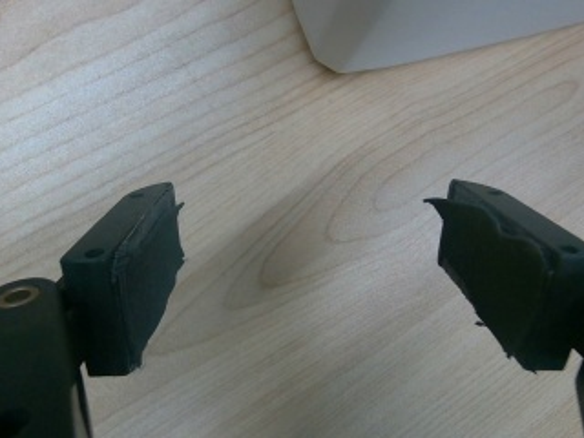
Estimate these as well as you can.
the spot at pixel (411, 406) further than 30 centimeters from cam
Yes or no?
no
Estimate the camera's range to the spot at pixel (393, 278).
15.7 centimeters
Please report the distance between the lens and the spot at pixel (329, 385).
15.2 centimeters
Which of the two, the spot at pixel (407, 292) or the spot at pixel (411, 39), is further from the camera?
the spot at pixel (407, 292)
